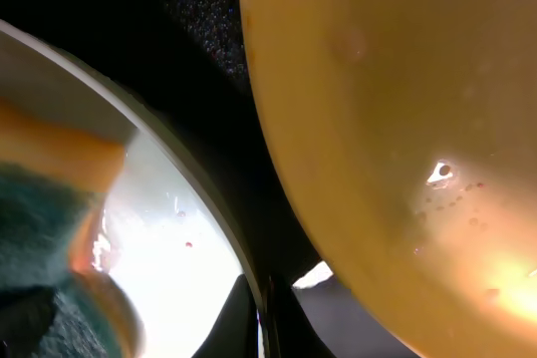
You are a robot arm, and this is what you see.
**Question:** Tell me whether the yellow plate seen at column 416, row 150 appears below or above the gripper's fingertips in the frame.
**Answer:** In the frame, the yellow plate seen at column 416, row 150 is above the gripper's fingertips.

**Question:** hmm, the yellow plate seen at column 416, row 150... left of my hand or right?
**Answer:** The yellow plate seen at column 416, row 150? right.

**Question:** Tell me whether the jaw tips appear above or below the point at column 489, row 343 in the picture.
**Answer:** In the picture, the jaw tips are above the point at column 489, row 343.

